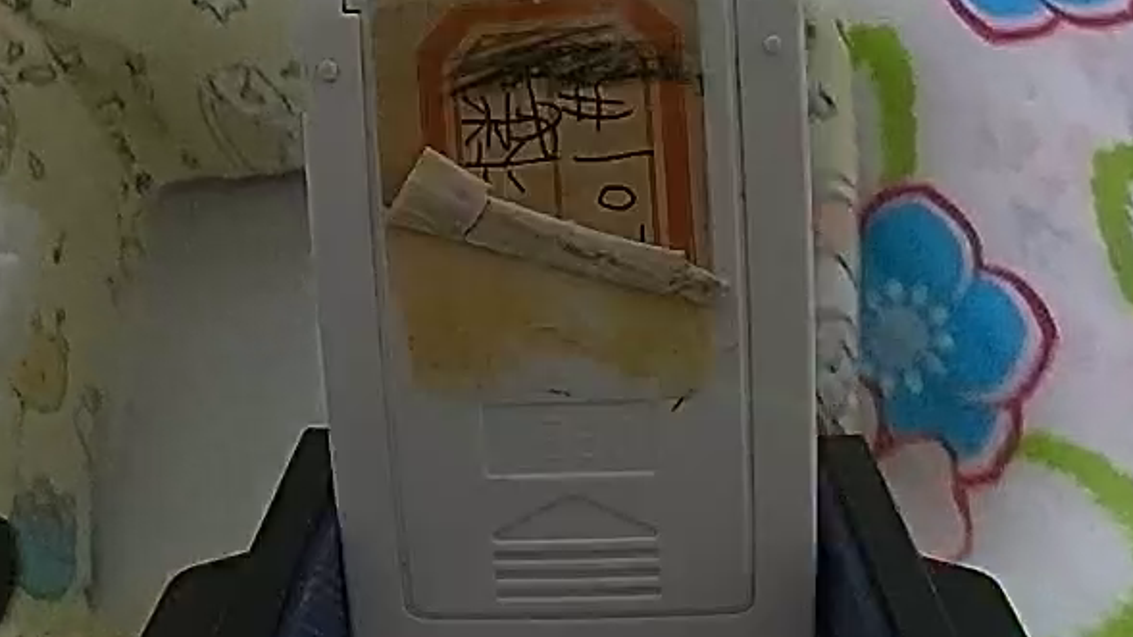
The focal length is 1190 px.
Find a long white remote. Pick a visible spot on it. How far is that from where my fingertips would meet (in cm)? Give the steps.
Where the fingertips would meet: at (593, 492), depth ~ 12.9 cm
Long white remote: at (554, 147), depth ~ 9.8 cm
Forward = object depth - fingertip depth = 9.8 - 12.9 = -3.1 cm
Right of the fingertips ~ -0.3 cm
Down from the fingertips ~ -3.8 cm
Straight-line distance = sqrt(forward**2 + right**2 + down**2) = sqrt((-3.1)**2 + (-0.3)**2 + (-3.8)**2) = 4.9 cm
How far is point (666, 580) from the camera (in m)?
0.10
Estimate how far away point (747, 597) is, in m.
0.10
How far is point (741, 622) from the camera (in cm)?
10.0
